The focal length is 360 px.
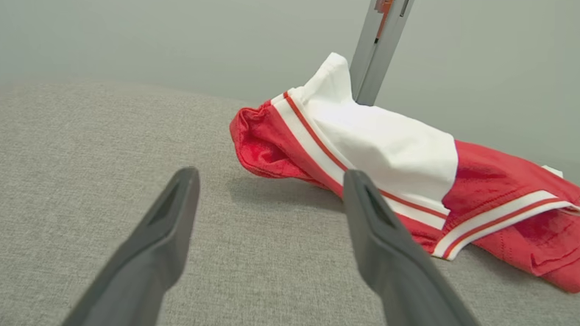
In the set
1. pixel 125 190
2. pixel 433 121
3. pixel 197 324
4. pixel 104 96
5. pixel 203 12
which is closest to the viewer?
pixel 197 324

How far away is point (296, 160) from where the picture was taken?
261 millimetres

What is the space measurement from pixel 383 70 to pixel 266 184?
1.761 feet

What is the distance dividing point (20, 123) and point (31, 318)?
21.1 cm

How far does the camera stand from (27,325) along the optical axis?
0.17 m

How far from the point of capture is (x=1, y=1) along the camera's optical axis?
2.074 ft

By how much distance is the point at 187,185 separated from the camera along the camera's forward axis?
0.09 metres

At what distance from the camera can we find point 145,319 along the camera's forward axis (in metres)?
0.07

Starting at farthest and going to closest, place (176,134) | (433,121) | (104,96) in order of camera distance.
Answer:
(433,121)
(104,96)
(176,134)

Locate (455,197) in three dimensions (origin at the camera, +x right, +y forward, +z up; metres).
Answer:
(0.122, 0.275, -0.025)

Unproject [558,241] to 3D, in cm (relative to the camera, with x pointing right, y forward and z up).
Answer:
(21.2, 29.8, -6.2)

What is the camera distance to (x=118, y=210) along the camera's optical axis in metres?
0.24

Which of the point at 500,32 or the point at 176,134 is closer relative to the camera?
the point at 176,134

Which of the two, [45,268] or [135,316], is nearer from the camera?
[135,316]

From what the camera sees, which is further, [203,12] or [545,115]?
[545,115]

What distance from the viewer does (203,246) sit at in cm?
23.2

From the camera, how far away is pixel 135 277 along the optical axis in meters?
0.07

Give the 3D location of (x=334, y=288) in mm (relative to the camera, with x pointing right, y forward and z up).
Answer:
(28, 231, -79)

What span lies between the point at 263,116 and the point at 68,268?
15.6 centimetres

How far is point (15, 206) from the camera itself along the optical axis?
22.6cm

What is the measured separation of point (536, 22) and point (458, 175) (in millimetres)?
621

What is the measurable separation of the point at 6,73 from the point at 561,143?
1.23 m

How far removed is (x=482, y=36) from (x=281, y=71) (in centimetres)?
39.3
